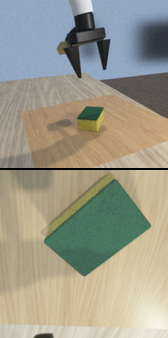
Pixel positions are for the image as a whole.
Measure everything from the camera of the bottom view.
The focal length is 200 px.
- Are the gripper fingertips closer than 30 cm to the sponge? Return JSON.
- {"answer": true}
